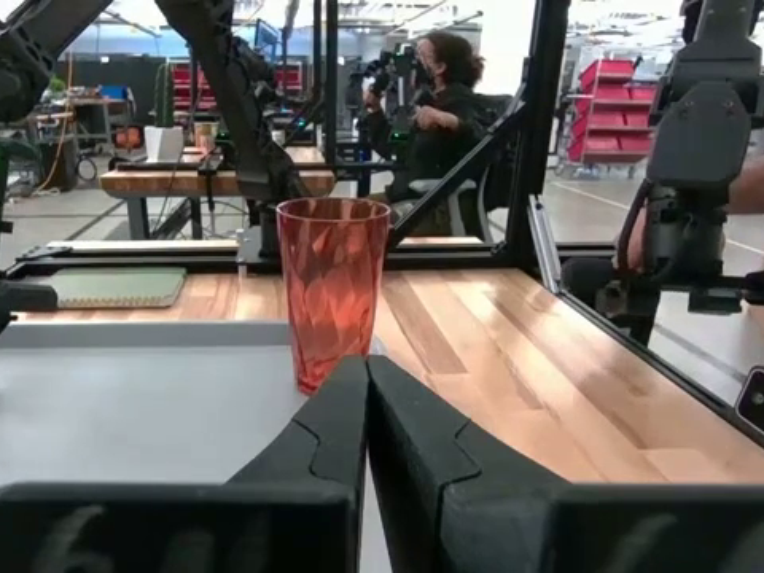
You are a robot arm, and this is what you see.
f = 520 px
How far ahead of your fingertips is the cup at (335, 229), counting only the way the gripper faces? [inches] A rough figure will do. around 11 in
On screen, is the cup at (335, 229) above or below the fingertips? above
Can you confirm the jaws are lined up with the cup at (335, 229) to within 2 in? yes
